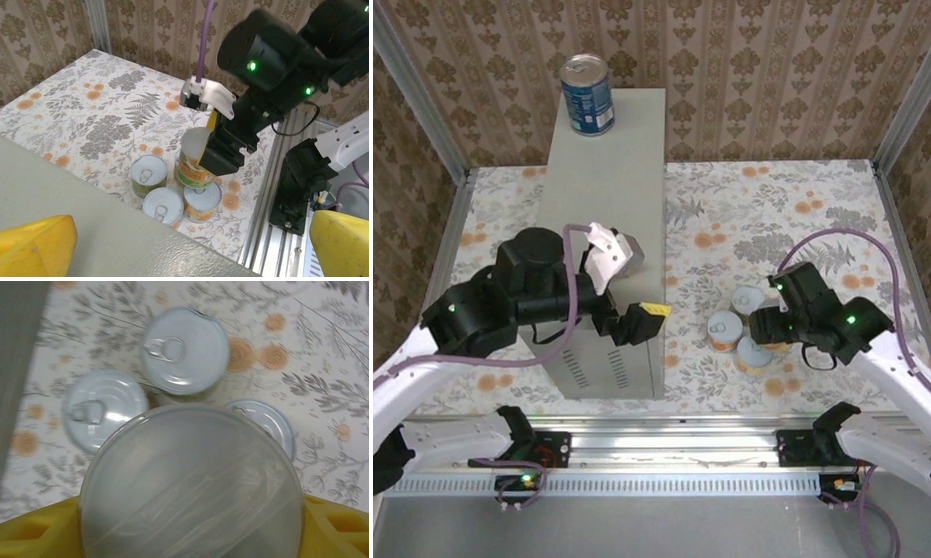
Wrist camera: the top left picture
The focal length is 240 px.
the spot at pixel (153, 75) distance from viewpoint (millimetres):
797
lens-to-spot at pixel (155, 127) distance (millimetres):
641
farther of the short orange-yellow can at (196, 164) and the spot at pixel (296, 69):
short orange-yellow can at (196, 164)
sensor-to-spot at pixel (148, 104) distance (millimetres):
699
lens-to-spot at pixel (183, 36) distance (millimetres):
749
